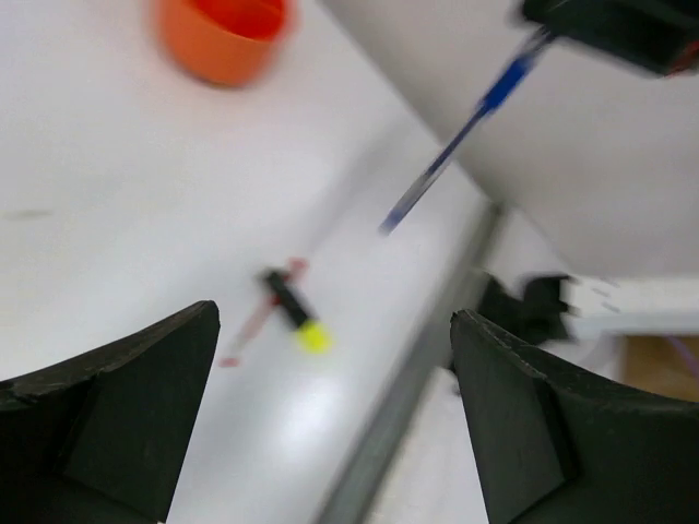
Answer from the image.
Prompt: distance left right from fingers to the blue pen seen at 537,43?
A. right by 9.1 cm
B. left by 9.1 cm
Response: A. right by 9.1 cm

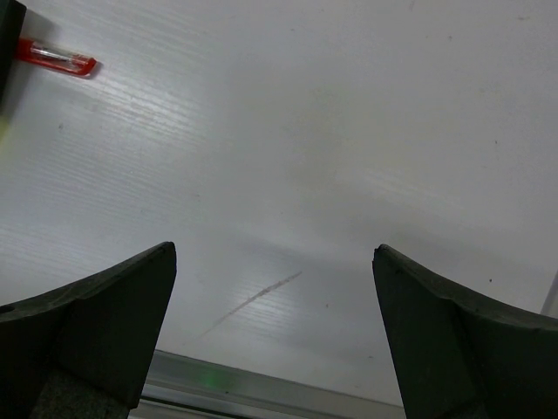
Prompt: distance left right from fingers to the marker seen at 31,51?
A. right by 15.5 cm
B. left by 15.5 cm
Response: B. left by 15.5 cm

